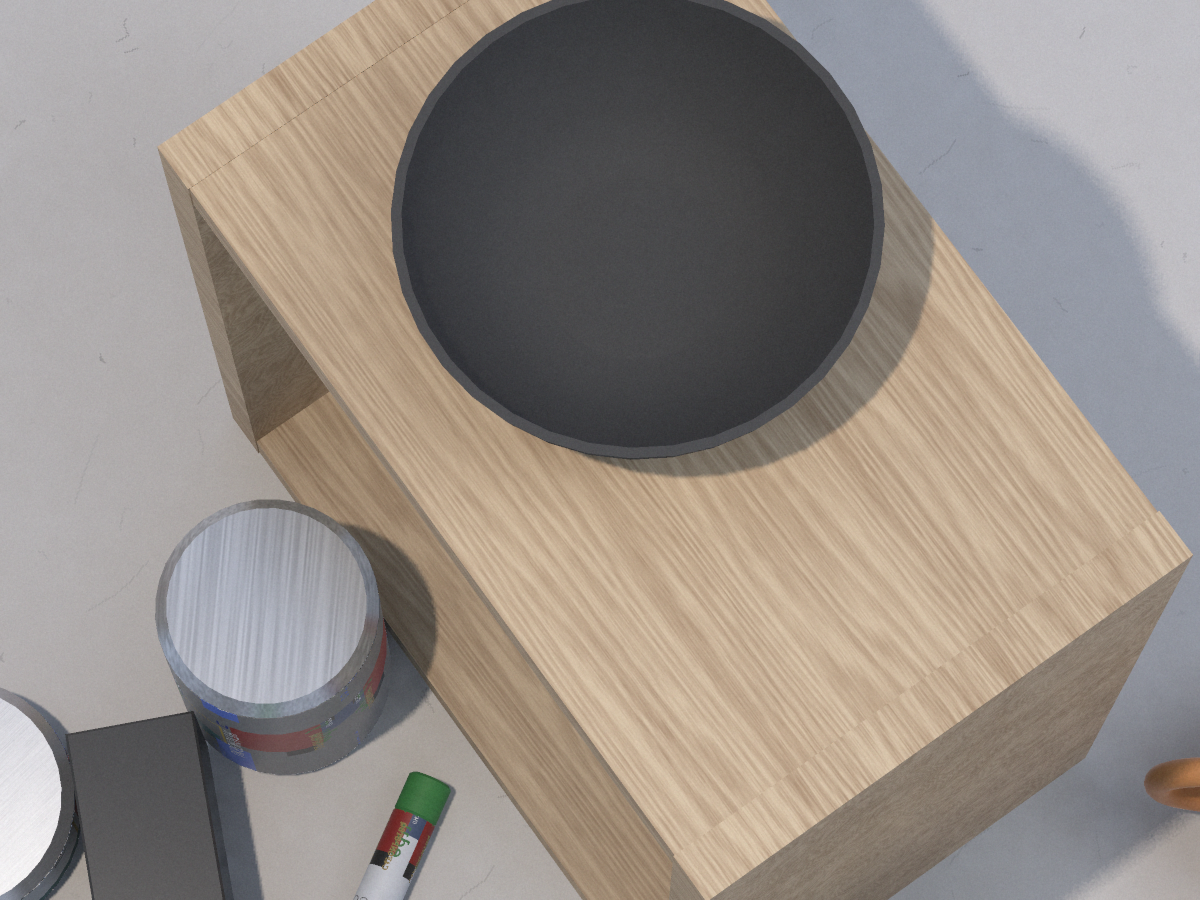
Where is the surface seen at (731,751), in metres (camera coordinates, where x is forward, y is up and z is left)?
(1.386, -0.086, -0.037)

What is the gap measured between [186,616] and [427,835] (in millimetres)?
137

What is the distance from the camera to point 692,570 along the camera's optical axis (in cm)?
139.9

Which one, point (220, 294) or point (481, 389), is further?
point (220, 294)

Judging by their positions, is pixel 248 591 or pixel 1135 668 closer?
pixel 248 591

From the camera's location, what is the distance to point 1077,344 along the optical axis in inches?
68.57

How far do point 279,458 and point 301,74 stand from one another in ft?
0.99

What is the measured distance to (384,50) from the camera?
1.44 metres

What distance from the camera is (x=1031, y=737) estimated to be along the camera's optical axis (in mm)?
1541

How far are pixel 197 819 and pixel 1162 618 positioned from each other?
1.145ft

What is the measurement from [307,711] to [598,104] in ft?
0.92

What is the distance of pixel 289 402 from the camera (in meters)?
1.70

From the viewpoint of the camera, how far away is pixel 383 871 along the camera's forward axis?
167.8cm

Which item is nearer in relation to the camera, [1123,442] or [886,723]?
[886,723]

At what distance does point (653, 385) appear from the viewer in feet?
4.62

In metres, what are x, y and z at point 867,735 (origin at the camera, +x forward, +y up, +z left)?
(1.387, -0.081, -0.076)

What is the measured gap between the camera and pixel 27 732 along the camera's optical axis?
5.481ft
